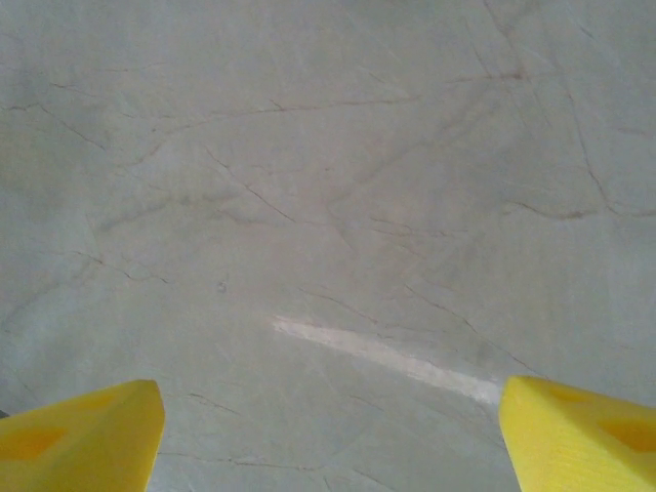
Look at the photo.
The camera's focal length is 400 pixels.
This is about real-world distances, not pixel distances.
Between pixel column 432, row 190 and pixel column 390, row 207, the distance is 1.8 cm.
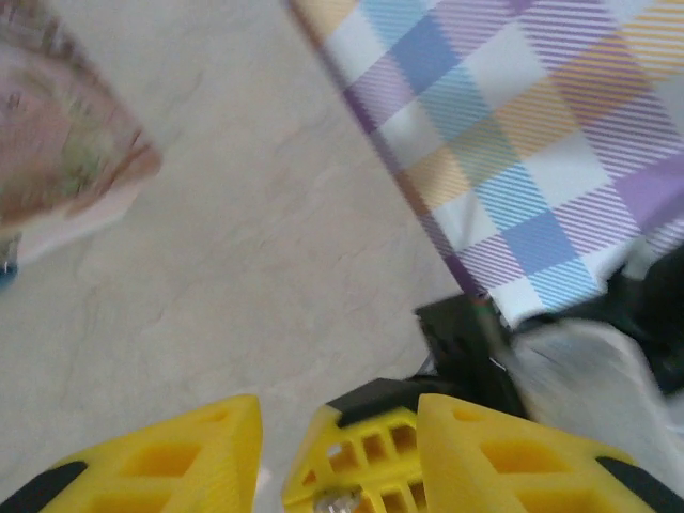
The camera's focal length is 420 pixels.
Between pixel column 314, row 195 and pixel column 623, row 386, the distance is 47.4 cm.
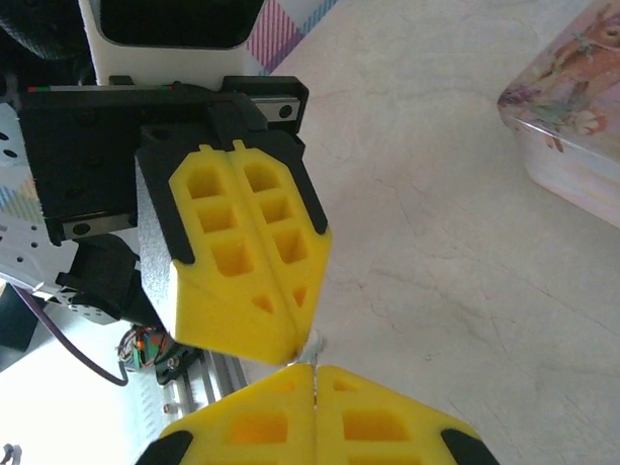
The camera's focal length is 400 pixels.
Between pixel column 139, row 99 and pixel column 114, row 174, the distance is 2.7 cm.
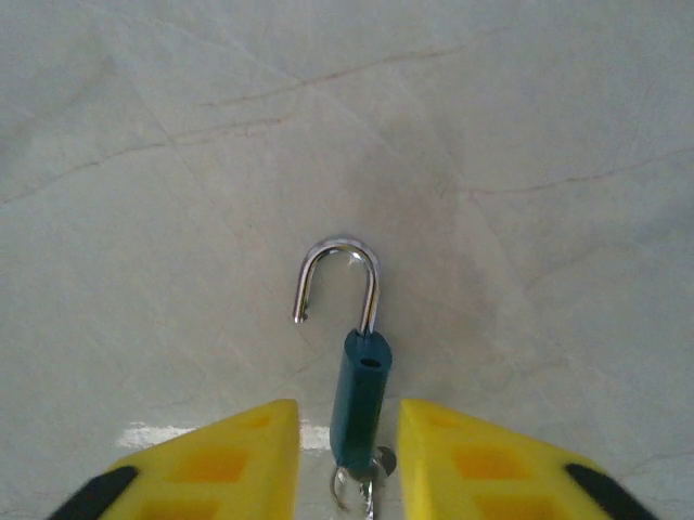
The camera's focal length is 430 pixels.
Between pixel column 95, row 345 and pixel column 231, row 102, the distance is 8.1 cm.
